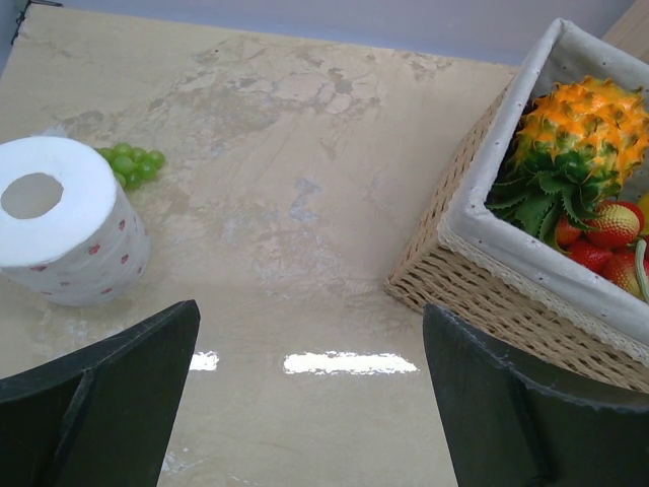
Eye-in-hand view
Query: If a left-to-right scan line sweeps across the photo, does it pass the gripper after or before the cream-wrapped paper towel roll?
Result: after
Query: If you ran np.fliplr on the photo, which side would the cream-wrapped paper towel roll appear on, left or right?
Result: right
